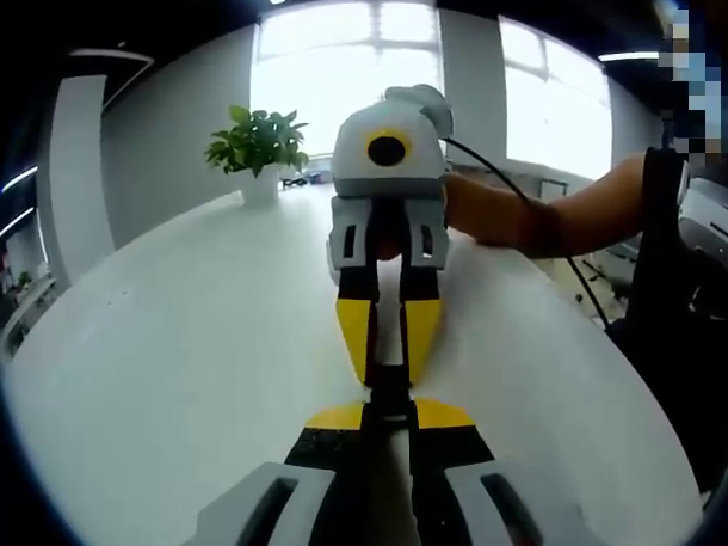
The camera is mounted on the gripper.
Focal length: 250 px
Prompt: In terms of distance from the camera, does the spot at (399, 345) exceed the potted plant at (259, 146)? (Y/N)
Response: N

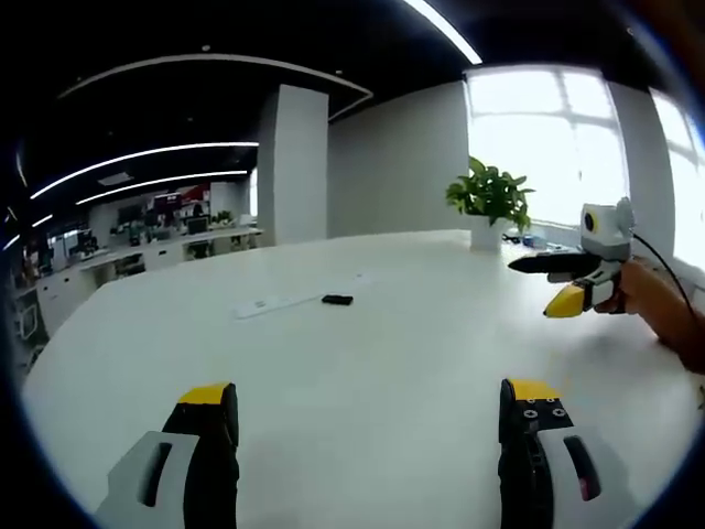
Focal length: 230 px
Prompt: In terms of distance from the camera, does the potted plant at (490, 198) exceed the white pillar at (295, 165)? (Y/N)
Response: N

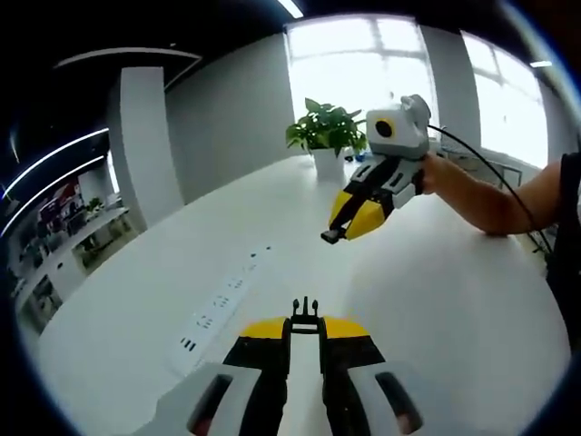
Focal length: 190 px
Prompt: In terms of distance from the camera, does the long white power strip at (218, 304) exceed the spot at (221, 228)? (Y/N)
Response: N

